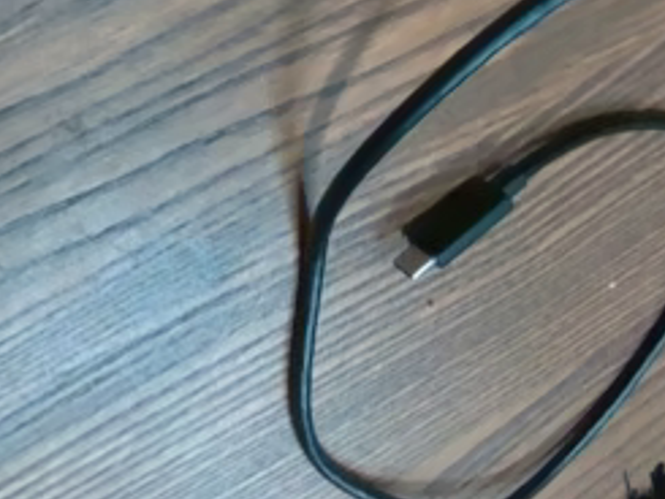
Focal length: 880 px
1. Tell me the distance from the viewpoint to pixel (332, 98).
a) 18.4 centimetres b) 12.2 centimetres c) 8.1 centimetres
a
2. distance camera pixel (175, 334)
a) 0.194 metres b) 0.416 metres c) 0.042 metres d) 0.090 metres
a
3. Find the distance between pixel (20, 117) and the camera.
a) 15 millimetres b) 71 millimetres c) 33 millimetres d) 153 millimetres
d
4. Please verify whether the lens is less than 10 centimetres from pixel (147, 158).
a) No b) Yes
a
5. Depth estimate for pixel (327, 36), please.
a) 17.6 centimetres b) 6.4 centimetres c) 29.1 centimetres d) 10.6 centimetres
a
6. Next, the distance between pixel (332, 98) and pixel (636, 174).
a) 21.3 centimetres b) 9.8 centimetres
b
